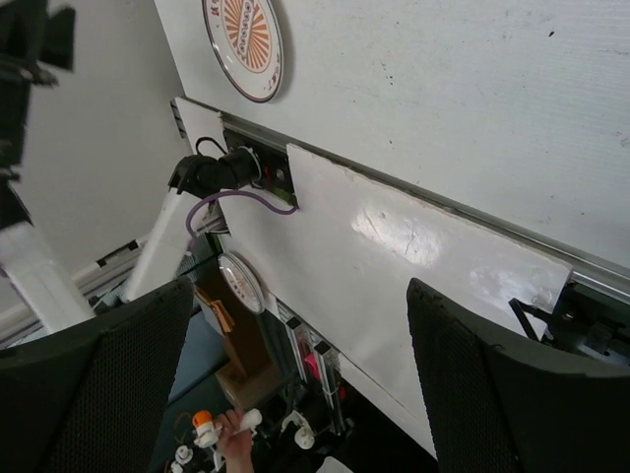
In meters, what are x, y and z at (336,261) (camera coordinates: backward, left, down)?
(-0.663, -0.036, 0.033)

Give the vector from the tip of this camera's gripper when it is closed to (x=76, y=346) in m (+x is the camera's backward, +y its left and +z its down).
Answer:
(0.069, 0.044, 0.005)

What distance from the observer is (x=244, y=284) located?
107.7 cm

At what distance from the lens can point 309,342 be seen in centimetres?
99.4

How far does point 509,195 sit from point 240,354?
4.087 metres

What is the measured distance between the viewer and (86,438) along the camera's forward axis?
0.081 meters

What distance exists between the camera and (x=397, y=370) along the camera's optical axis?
0.703 meters

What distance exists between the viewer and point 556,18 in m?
0.257

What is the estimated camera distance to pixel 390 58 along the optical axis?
0.373 metres

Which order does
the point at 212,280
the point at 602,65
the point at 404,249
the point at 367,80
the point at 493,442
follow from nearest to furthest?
the point at 493,442, the point at 602,65, the point at 367,80, the point at 404,249, the point at 212,280

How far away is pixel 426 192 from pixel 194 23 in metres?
0.484

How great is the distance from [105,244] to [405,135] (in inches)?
30.58

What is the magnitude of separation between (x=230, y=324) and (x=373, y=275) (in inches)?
141.86

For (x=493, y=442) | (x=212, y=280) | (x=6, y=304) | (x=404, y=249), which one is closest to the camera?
(x=493, y=442)

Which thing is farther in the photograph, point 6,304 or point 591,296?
point 6,304

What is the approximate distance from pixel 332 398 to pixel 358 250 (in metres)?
0.603

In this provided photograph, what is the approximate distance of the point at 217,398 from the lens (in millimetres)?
4389

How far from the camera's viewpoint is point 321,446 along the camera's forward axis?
1126mm

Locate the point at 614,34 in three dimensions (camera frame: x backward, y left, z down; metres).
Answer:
(-0.239, -0.188, -0.130)

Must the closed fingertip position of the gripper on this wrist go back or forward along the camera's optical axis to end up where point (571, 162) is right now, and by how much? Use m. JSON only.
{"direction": "forward", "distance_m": 0.146}

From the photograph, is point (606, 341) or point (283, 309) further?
point (283, 309)

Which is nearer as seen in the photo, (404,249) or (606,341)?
(606,341)

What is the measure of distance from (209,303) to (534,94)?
384.3 cm

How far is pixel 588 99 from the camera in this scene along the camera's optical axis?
266 millimetres

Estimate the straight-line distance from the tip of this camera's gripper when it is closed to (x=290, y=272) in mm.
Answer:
709

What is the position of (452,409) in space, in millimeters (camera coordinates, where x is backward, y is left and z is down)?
(-99, -35, 43)

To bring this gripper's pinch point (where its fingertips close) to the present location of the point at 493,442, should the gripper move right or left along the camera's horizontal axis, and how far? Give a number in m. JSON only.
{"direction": "right", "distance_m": 0.042}
